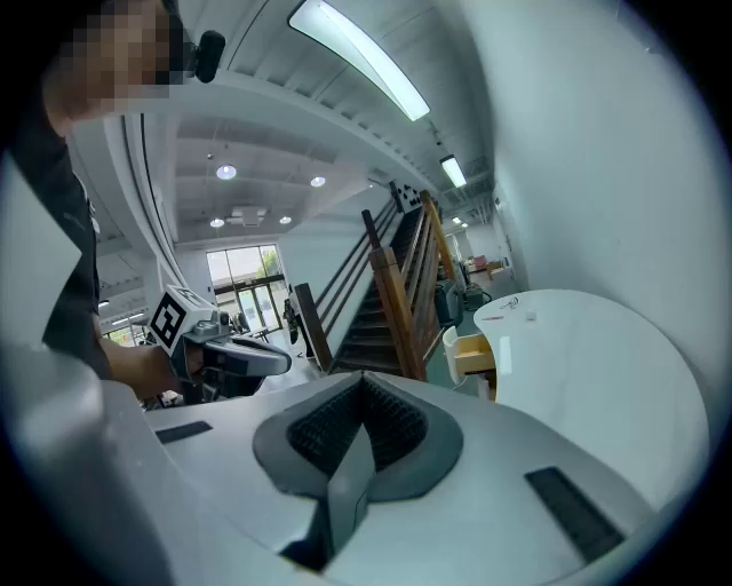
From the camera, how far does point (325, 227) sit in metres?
2.942

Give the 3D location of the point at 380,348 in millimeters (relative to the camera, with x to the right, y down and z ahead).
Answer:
(177, 721, 2053)

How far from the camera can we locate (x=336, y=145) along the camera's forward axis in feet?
4.714

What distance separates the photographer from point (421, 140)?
179.6 centimetres

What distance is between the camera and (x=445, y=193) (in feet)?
10.799

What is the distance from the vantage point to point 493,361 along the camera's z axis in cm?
65.5

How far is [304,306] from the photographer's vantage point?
2305 mm

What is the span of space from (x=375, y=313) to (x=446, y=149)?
9.032ft

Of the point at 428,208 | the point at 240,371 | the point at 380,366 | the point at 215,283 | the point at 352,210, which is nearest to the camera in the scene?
the point at 240,371

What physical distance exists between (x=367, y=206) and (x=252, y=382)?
14.525ft

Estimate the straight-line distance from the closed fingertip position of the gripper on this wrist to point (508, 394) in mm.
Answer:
422

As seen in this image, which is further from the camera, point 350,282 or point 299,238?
point 350,282

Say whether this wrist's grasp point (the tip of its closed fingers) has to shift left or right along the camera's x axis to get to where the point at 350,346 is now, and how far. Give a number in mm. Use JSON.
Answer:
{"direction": "left", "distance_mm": 215}

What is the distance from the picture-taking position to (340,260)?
3.021 metres

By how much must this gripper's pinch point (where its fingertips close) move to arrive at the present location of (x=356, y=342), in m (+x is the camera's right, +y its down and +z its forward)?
(-0.129, 0.696, 2.270)

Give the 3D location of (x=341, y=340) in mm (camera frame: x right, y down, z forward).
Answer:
(-384, 795, 2633)

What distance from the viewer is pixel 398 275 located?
138.0cm

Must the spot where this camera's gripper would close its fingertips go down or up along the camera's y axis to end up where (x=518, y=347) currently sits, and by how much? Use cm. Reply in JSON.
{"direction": "down", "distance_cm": 12.9}

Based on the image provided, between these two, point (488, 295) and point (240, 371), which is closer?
point (240, 371)

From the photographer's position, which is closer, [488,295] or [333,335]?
[333,335]

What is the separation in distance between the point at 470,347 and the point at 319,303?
2049 millimetres

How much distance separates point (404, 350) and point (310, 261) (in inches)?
76.29

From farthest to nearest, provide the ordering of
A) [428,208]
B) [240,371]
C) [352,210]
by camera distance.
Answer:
[352,210]
[428,208]
[240,371]

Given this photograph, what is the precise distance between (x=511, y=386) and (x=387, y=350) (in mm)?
1771

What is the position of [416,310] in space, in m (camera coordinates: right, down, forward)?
(0.514, 0.211, 1.693)

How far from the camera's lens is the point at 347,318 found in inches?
111.14

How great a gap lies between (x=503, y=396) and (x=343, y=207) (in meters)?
3.742
